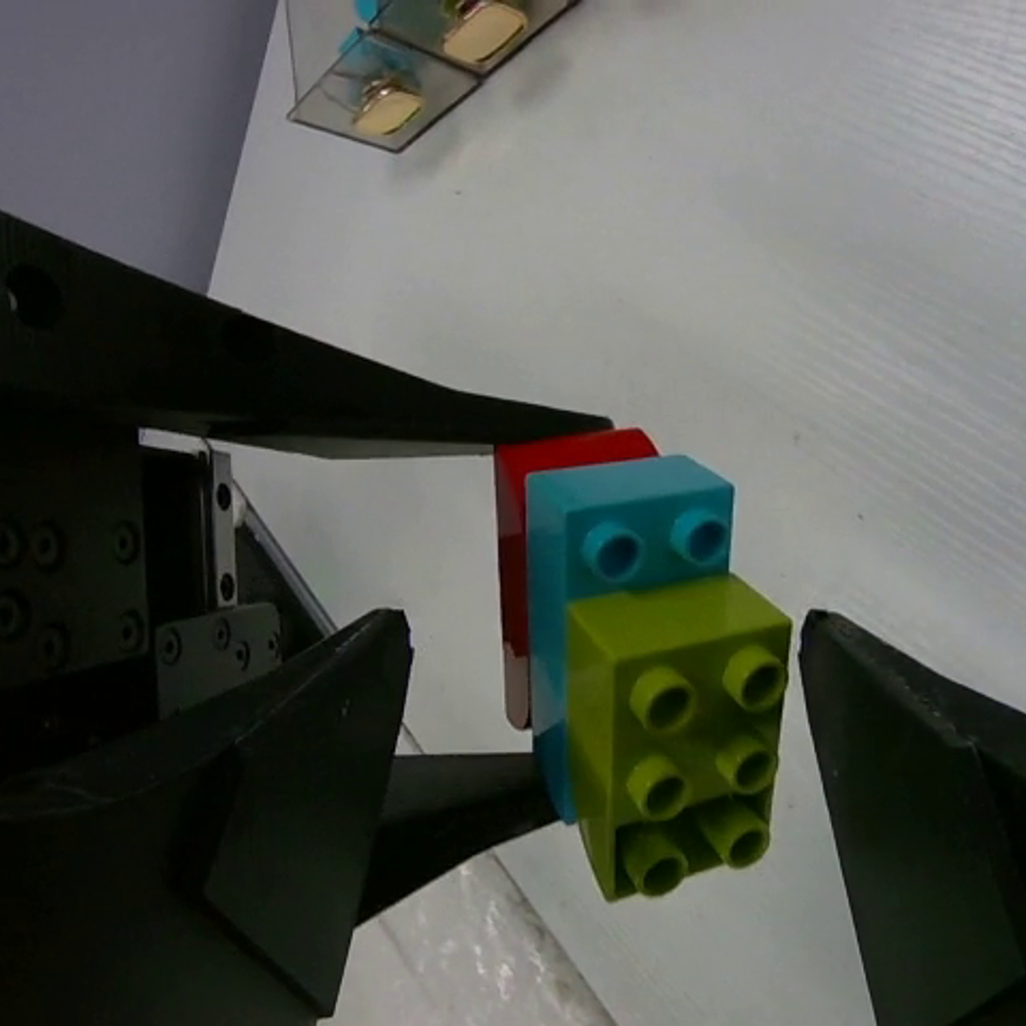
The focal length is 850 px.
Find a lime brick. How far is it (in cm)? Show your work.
Position in the image: (678, 667)
Edges: (678, 584), (678, 881)
Size in pixels = 881 − 584 = 297 px
True size ≈ 4.8 cm
Depth = focal length × true size ÷ size in pixels = 850 × 4.8 ÷ 297 = 13.7 cm
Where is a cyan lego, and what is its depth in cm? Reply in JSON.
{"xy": [635, 524], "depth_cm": 13.7}
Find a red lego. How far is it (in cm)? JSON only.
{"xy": [605, 447], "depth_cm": 16.7}
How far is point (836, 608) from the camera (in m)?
0.294
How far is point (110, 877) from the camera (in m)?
0.062
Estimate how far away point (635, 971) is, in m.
0.358
